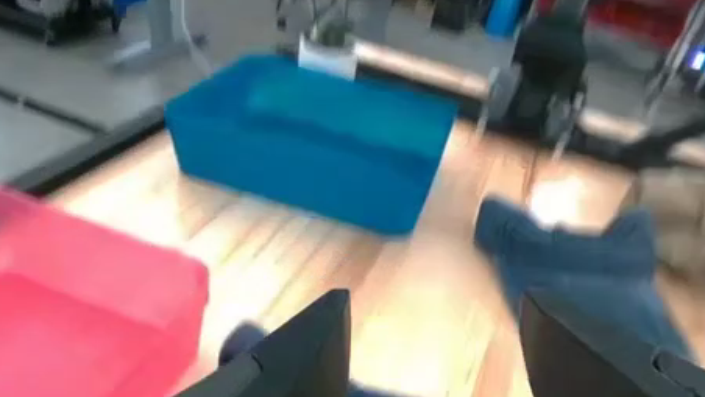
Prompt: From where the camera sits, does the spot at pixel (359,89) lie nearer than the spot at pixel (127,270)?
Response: no

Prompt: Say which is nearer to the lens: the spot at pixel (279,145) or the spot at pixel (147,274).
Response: spot at pixel (147,274)

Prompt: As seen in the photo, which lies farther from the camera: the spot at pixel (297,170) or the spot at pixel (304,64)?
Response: spot at pixel (304,64)

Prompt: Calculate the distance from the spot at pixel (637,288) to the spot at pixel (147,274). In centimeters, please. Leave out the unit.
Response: 36

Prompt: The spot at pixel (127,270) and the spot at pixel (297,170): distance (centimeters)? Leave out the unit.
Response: 16

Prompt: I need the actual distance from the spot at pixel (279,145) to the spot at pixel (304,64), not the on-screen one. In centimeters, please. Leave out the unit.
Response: 24

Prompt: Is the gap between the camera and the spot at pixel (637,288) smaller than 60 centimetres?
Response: yes

